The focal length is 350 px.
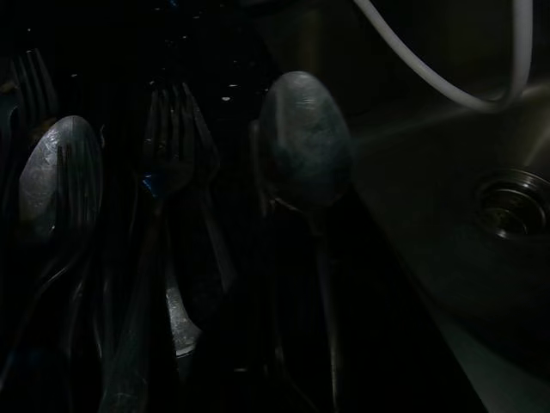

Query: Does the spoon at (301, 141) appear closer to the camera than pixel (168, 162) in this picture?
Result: Yes
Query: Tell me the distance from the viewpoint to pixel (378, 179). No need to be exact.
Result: 17 in
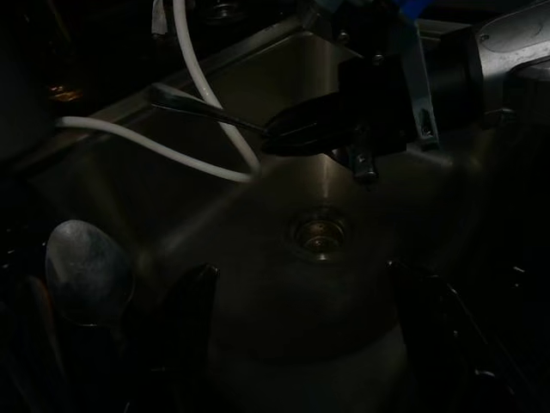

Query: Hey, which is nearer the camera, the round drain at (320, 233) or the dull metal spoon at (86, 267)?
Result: The dull metal spoon
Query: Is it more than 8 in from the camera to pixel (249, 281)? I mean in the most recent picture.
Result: Yes
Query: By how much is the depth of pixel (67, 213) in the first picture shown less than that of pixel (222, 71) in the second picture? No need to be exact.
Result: 13 in
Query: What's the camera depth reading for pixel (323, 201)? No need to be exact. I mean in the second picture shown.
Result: 22 in
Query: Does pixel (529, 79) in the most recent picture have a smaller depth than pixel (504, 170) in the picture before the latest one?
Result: Yes
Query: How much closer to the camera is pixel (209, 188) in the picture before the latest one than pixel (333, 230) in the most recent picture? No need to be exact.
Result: 14 in
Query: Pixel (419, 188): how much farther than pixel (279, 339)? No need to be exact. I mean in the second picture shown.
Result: 6 in
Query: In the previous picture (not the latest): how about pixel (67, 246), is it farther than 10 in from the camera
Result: No
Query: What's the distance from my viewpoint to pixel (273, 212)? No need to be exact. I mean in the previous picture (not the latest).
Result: 5 in
